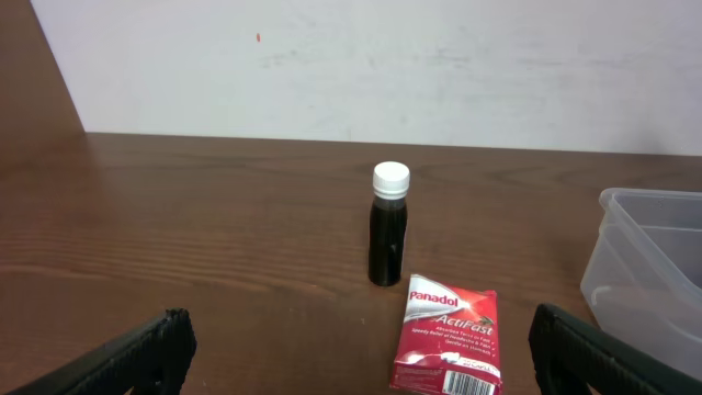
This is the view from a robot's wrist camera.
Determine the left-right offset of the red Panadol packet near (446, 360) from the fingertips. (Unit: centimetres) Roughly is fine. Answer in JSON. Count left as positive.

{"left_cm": -6}

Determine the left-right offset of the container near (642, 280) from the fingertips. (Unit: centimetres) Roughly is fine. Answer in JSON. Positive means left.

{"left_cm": -20}

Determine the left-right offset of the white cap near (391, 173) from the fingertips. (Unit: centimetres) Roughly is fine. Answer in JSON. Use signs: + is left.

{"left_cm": -3}

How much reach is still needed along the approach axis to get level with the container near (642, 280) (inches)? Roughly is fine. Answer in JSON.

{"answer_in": 5}

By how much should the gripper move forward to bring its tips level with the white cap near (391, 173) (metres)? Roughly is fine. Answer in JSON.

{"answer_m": 0.20}

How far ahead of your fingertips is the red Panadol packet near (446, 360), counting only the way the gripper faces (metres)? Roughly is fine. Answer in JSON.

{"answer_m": 0.09}

